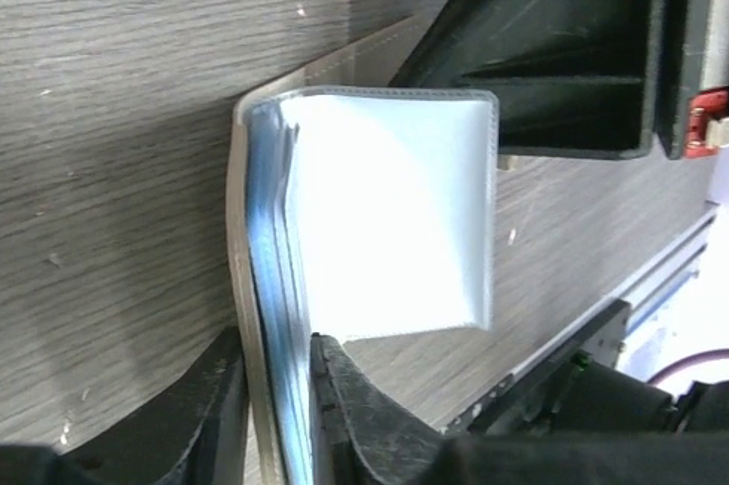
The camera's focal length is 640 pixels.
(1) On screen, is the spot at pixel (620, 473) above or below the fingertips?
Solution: In the picture, the spot at pixel (620, 473) is below the fingertips.
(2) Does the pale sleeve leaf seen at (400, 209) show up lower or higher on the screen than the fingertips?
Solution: The pale sleeve leaf seen at (400, 209) is higher in the image.
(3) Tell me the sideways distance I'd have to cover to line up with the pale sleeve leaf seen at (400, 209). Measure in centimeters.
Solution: I'd say 3.3 centimeters right.
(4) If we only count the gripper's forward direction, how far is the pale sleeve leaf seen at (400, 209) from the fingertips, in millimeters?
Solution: About 39 millimeters along the axis.
